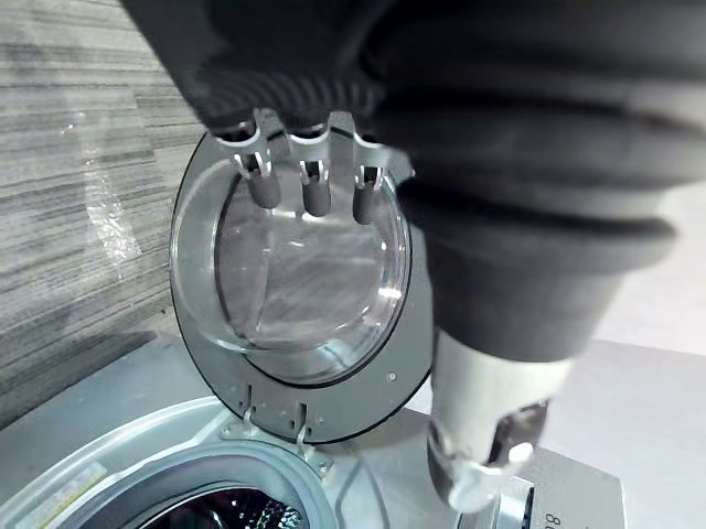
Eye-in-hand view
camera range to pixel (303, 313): 13 in
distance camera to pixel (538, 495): 12 in
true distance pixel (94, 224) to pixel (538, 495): 28 in
